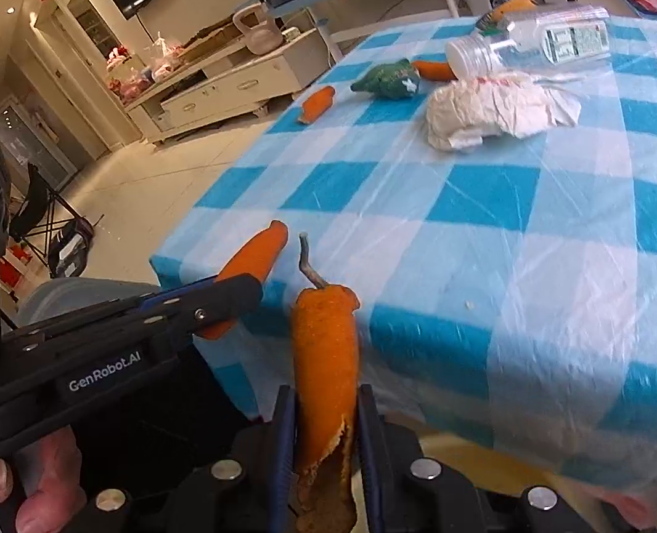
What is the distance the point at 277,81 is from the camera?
155.7 centimetres

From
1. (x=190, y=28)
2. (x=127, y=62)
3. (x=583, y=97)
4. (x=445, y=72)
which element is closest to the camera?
(x=583, y=97)

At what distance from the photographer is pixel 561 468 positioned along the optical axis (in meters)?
0.18

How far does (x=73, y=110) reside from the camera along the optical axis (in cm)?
361.1

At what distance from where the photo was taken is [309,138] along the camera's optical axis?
1.059 ft

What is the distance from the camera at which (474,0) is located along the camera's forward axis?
3.265 ft

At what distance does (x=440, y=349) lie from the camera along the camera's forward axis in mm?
145

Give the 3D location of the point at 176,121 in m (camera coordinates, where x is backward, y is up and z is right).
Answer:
(-2.167, 0.947, -0.959)

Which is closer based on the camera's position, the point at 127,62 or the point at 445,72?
the point at 445,72

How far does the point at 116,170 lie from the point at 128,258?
1.89 metres

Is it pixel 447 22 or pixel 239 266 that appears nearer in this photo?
pixel 239 266

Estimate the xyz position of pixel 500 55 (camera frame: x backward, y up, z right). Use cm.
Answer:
(-24.1, 16.8, 13.2)

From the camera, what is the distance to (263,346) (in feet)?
0.88

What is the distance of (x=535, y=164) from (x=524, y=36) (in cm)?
13.6

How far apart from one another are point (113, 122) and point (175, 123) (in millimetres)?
1956

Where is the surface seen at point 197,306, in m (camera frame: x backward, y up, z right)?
(-0.144, -0.015, -0.052)

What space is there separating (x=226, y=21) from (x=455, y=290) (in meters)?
1.90

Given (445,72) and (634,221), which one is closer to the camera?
(634,221)

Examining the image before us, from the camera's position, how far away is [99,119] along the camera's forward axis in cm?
347.3

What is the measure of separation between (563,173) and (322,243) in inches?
5.59

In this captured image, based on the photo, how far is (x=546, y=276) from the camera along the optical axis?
0.14 meters

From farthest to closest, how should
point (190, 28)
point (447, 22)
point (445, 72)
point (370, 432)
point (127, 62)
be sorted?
point (127, 62)
point (190, 28)
point (447, 22)
point (445, 72)
point (370, 432)

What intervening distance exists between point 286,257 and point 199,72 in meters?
2.08
